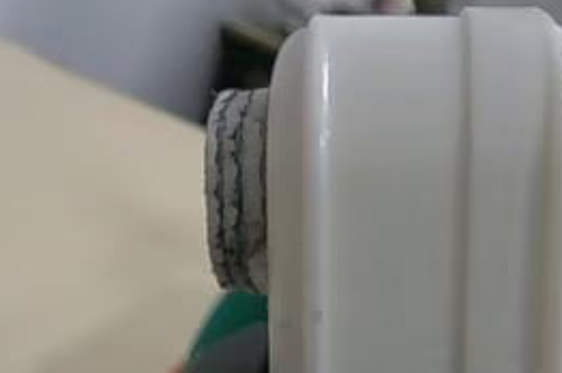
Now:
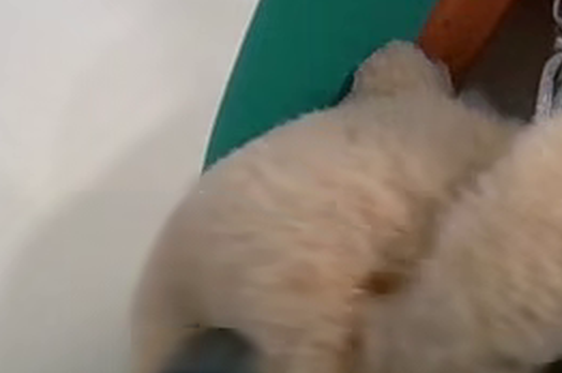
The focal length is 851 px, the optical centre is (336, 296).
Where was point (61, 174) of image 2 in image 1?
[94, 259]
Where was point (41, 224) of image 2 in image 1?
[79, 286]
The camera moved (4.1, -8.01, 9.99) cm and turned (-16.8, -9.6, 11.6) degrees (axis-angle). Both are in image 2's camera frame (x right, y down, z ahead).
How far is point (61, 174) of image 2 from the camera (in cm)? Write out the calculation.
Match in image 1: (94, 259)
Lens distortion: small
With the camera's turn undone = (94, 259) rotated by (16.8, 9.6, -11.6) degrees = (206, 42)
Disparity in x = 206 − 61 = 145 px
Pixels from centre = 206 − 336 = -130 px
Depth = (focal length × move right − pixels from centre × move ahead) / disparity = (851 × 4.1 − (-130) × 9.99) / 145 = (3489.1 − (-1298.7)) / 145 = 4787.8 / 145 = 33.0 cm
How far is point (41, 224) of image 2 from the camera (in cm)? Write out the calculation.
Match in image 1: (79, 286)
Lens distortion: small
With the camera's turn undone = (79, 286) rotated by (16.8, 9.6, -11.6) degrees = (199, 73)
Disparity in x = 199 − 41 = 158 px
Pixels from centre = 199 − 336 = -137 px
Depth = (focal length × move right − pixels from centre × move ahead) / disparity = (851 × 4.1 − (-137) × 9.99) / 158 = (3489.1 − (-1368.63)) / 158 = 4857.73 / 158 = 30.7 cm
